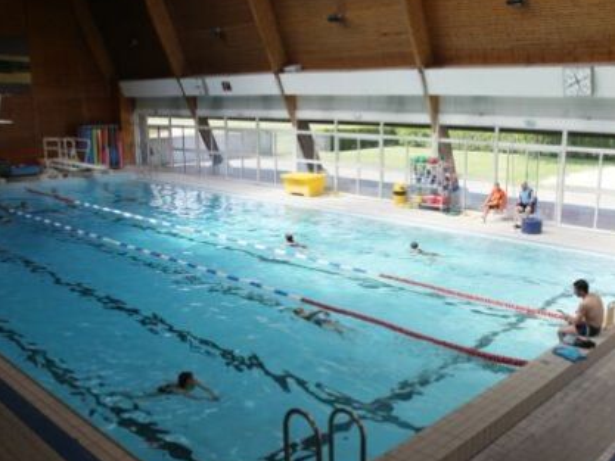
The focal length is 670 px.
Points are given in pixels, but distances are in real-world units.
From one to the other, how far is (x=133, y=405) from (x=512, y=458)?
3.87 metres

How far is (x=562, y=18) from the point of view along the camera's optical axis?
12.6m

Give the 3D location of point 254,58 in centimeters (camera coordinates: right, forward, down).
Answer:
(-150, 1950, -492)

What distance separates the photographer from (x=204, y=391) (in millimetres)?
7331

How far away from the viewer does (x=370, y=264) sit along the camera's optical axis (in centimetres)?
1224

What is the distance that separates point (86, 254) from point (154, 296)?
11.1ft

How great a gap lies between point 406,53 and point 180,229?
6639 millimetres

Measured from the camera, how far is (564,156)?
13.8 meters

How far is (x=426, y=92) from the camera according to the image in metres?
15.5

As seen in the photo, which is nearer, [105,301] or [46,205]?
[105,301]

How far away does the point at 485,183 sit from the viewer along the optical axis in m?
22.1

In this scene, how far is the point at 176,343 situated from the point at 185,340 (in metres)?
0.14

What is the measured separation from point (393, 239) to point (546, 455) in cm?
893

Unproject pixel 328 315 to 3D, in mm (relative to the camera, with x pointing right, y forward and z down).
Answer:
(297, 9543, 1220)

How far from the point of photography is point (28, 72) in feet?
78.7

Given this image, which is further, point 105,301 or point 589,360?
point 105,301

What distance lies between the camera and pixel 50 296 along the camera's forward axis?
1076 centimetres

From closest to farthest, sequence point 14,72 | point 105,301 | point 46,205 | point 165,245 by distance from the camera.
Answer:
point 105,301, point 165,245, point 46,205, point 14,72

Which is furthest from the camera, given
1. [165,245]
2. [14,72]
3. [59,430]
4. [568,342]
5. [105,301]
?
[14,72]

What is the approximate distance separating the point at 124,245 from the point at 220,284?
3.68 m

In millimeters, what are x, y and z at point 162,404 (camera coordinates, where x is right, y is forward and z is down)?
(-1493, 7042, 1806)

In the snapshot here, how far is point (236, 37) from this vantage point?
19.2 m

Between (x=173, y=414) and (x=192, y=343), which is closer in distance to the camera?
(x=173, y=414)
